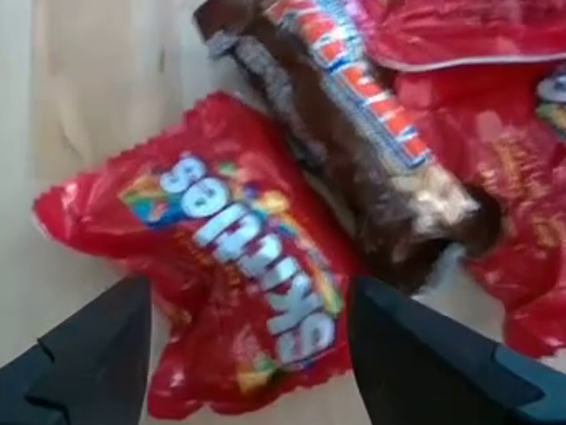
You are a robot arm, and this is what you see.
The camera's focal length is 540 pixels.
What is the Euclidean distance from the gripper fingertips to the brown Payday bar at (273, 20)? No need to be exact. 7cm
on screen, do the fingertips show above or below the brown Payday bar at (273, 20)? below
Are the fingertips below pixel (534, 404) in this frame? no
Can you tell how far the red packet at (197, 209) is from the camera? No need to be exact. 12cm
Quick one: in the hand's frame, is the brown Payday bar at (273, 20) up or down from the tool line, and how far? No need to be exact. 5cm up
